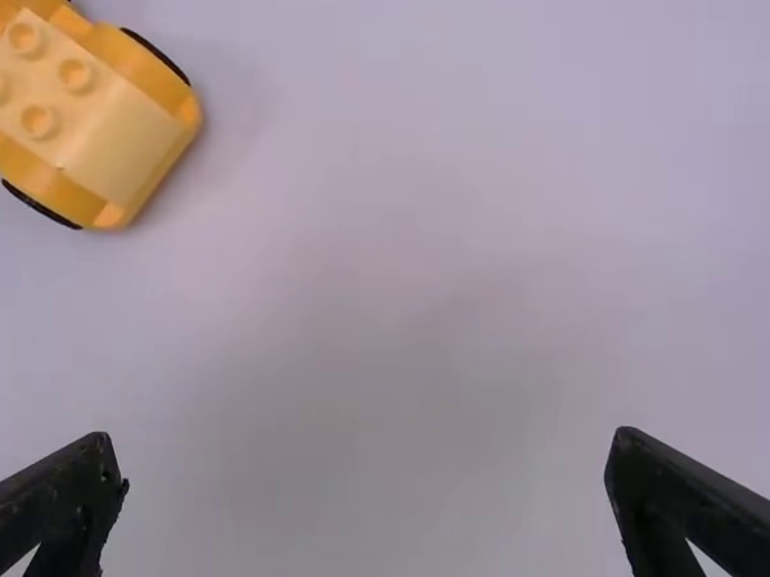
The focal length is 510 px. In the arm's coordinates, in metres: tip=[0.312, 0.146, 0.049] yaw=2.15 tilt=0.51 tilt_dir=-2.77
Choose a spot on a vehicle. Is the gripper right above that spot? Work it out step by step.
Vehicle: at (82, 115)
Spot straight below the gripper: (338, 384)
Gap right in the picture ≈ -0.072 m
Gap up in the picture ≈ 0.082 m
Picture right, in the arm's axes = (cos(yaw), sin(yaw)) = (cos(2.15), sin(2.15)) = (-0.547, 0.837)
Picture up, in the arm's axes = (-sin(yaw), cos(yaw)) = (-0.837, -0.547)
Move = gap right × picture right + gap up × picture up = -0.072 × (-0.547, 0.837) + 0.082 × (-0.837, -0.547) = (-0.029, -0.105) m
New position = tip + move = (0.312, 0.146) + (-0.029, -0.105) = (0.283, 0.041) m
Distance to move = √((-0.029)² + (-0.105)²) = 0.109 m
Lined up (within 0.02 m)? 0.109 ≥ 0.02, so no
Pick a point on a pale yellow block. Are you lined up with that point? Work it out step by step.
Pale yellow block: at (37, 88)
Spot straight below the gripper: (338, 384)
Gap right in the picture ≈ -0.083 m
Gap up in the picture ≈ 0.089 m
Picture right, in the arm's axes = (cos(yaw), sin(yaw)) = (cos(2.15), sin(2.15)) = (-0.547, 0.837)
Picture up, in the arm's axes = (-sin(yaw), cos(yaw)) = (-0.837, -0.547)
Move = gap right × picture right + gap up × picture up = -0.083 × (-0.547, 0.837) + 0.089 × (-0.837, -0.547) = (-0.029, -0.118) m
New position = tip + move = (0.312, 0.146) + (-0.029, -0.118) = (0.283, 0.028) m
Distance to move = √((-0.029)² + (-0.118)²) = 0.122 m
Lined up (within 0.02 m)? 0.122 ≥ 0.02, so no
